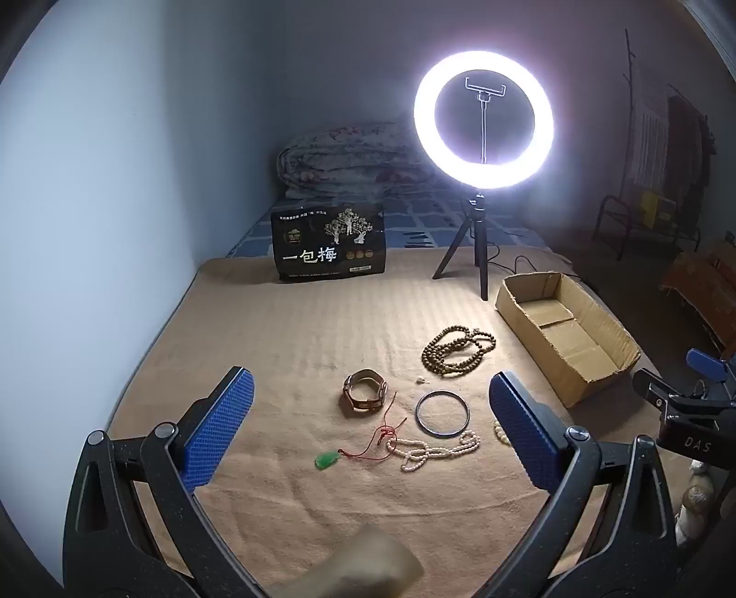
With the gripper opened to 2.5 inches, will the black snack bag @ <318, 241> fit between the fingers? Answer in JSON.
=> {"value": false}
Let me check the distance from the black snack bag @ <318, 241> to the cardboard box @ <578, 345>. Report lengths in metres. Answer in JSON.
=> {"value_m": 0.531}
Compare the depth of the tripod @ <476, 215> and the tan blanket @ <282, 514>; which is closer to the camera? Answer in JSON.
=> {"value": "tan blanket"}
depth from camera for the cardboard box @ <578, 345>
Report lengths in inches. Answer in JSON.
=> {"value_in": 15.0}
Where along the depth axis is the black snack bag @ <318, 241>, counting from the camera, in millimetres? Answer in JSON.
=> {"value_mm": 558}
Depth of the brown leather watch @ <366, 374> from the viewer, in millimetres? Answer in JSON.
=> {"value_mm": 368}
